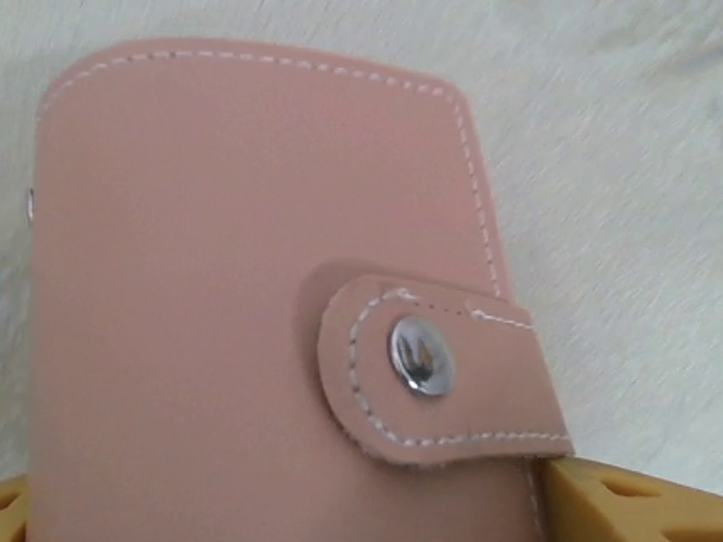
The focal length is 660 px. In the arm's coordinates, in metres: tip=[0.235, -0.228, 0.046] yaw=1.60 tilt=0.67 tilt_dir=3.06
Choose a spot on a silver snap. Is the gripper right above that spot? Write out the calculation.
Silver snap: pixel (421, 360)
Where the gripper would land: (306, 490)
Offset right in the image ≈ 0.010 m
Offset up in the image ≈ 0.017 m
Image right, in the arm's axes = (cos(yaw), sin(yaw)) = (cos(1.60), sin(1.60)) = (-0.029, 1.000)
Image up, in the arm's axes = (-sin(yaw), cos(yaw)) = (-1.000, -0.029)
Move = offset right · image right + offset up · image up = 0.010 · (-0.029, 1.000) + 0.017 · (-1.000, -0.029) = (-0.017, 0.010) m
New position = tip + move = (0.235, -0.228) + (-0.017, 0.010) = (0.218, -0.218) m
Length of the move = √((-0.017)² + 0.010²) = 0.01972 m
Lined up (within 0.02 m)? 0.01972 < 0.02, so yes
